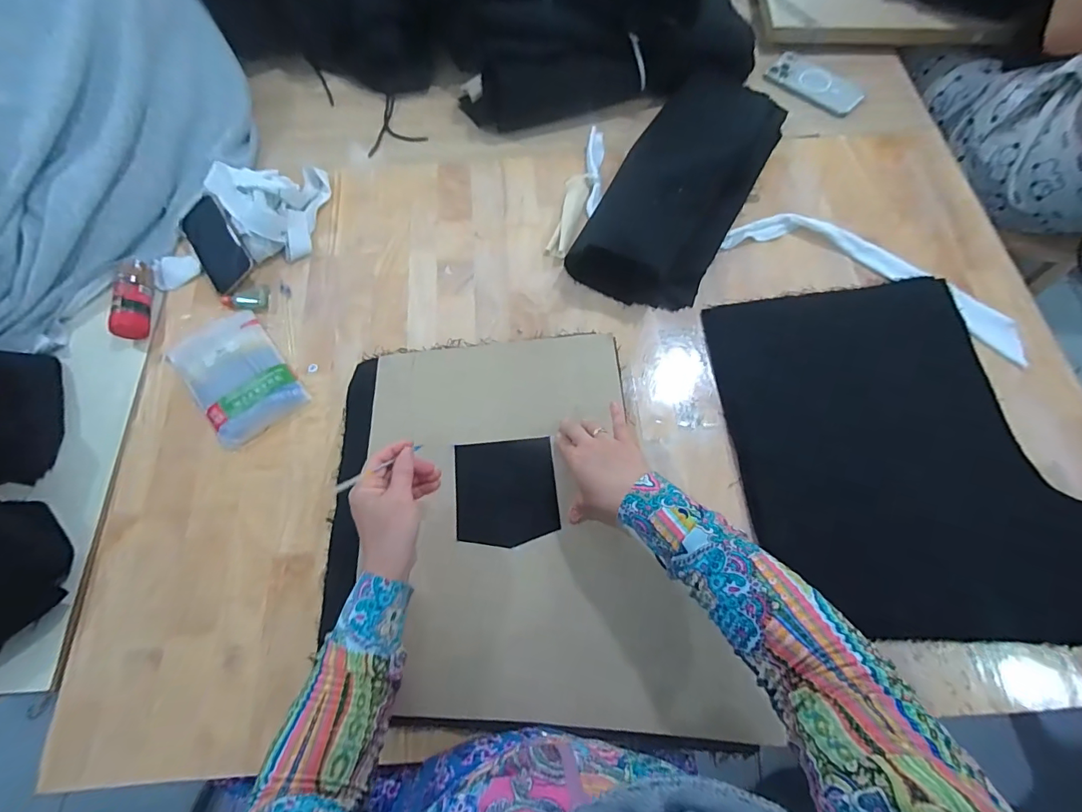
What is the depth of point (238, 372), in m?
0.591
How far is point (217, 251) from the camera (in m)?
0.640
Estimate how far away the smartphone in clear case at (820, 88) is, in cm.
78.3
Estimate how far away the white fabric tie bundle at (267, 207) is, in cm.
67.0
